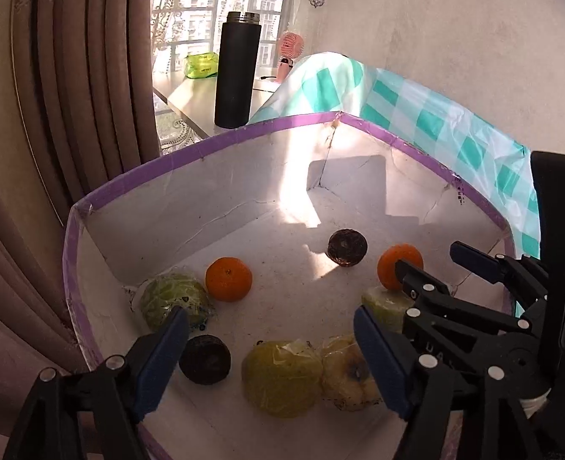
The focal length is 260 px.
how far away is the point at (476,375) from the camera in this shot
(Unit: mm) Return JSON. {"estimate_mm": 67}
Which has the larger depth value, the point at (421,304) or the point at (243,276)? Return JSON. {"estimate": "point at (243,276)"}
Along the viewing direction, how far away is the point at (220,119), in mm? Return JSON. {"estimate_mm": 431}
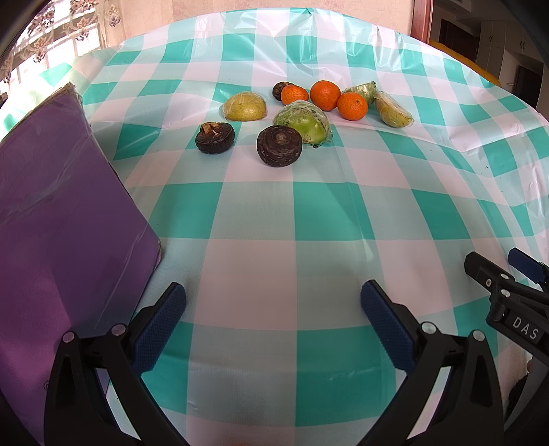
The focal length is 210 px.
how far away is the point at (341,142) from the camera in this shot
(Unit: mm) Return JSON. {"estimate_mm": 208}
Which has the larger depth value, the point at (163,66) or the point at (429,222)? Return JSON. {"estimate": "point at (163,66)"}
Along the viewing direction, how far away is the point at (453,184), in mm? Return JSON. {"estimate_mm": 176}
